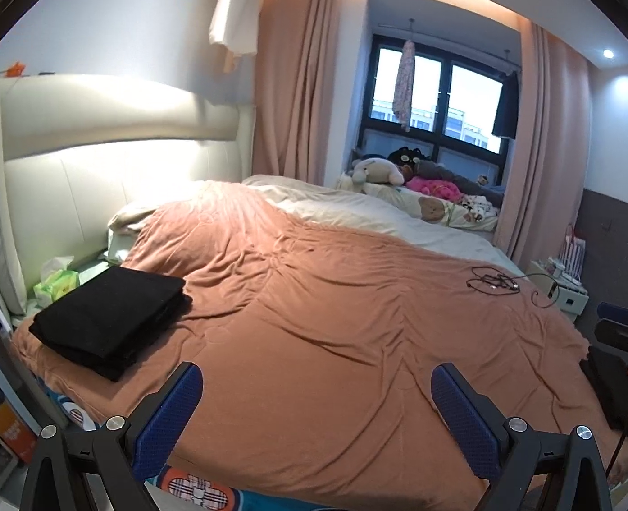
Quick one: point (x=278, y=78) nearer the lens than point (x=439, y=320)? Return a boolean. false
the depth at point (x=301, y=505), in inches? Tell me briefly. 12.5 inches, roughly.
which is nearer, point (x=157, y=369) or point (x=260, y=74)
Tell me briefly. Going with point (x=157, y=369).
